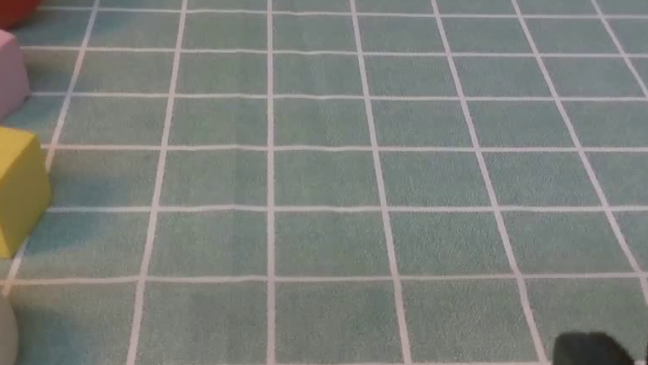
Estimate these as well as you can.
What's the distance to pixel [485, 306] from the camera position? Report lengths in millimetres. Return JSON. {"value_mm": 288}
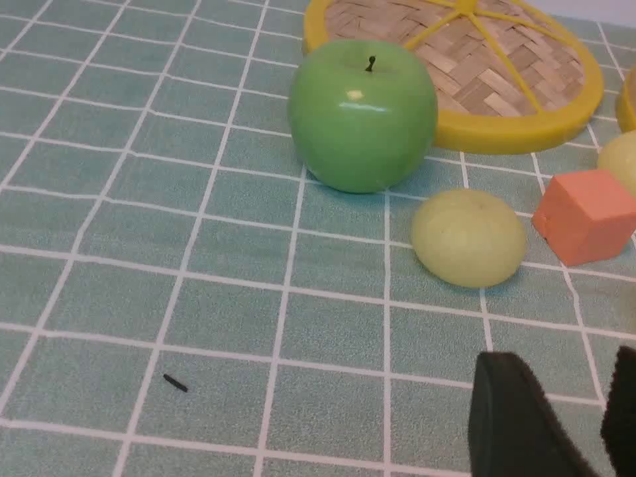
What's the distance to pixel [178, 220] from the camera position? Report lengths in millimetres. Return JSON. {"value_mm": 298}
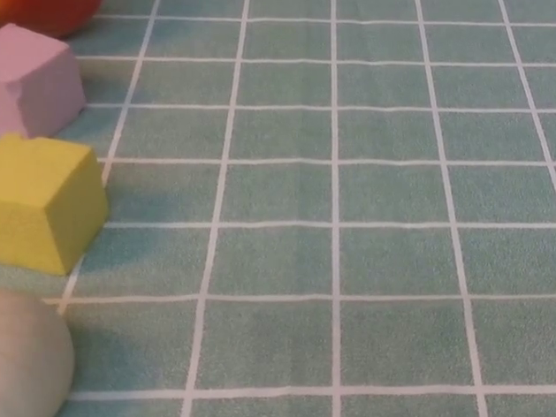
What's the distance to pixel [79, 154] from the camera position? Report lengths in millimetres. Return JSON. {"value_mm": 300}
